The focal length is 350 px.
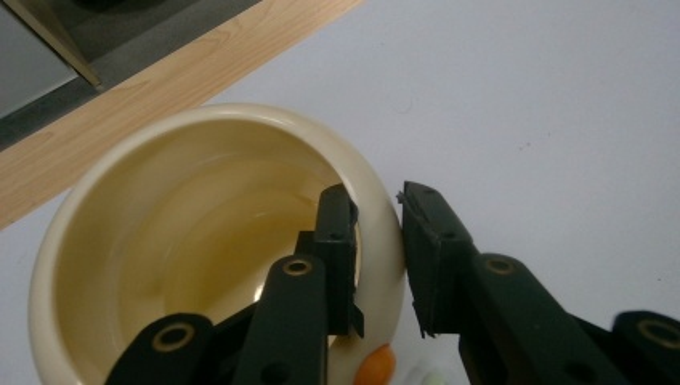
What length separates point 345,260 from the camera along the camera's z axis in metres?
0.07

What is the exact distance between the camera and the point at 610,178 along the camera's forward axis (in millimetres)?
195

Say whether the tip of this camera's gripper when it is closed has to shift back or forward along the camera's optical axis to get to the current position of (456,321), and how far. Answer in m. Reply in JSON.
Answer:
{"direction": "back", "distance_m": 0.038}

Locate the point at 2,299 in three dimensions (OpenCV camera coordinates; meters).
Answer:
(-0.194, 0.061, 0.199)

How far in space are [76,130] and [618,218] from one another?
38.2 cm

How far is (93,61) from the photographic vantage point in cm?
123.7

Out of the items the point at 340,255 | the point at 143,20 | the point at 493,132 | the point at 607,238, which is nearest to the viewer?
the point at 340,255

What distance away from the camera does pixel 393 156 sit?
215 millimetres

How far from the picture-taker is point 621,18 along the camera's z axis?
0.812ft

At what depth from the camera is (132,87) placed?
297 millimetres

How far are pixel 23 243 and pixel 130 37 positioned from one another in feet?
4.44

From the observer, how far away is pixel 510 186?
0.20 meters

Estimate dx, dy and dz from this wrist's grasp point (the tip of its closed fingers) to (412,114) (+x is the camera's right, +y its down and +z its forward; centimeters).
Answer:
(3.8, -5.8, 11.4)

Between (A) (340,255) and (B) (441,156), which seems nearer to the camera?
(A) (340,255)

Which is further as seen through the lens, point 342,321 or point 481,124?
point 481,124

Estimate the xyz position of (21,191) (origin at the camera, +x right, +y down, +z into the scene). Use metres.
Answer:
(-0.239, -0.001, 0.258)

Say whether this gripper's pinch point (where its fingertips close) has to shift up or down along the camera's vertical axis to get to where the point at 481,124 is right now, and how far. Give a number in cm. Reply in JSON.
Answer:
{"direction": "up", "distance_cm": 5.1}

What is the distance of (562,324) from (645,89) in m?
0.24

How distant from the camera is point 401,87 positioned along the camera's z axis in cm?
23.8

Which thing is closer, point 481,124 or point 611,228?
point 611,228

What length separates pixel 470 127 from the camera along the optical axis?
0.717 feet

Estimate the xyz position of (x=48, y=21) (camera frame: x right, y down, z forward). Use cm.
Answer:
(-99.3, -58.3, 117.7)

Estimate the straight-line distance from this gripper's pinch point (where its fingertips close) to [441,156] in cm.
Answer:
11.5

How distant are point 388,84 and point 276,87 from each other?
0.263ft

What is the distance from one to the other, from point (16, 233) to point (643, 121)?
1.290 ft

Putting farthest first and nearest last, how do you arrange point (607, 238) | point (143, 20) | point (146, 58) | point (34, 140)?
point (143, 20) > point (146, 58) > point (34, 140) > point (607, 238)

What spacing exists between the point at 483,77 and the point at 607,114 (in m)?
0.08
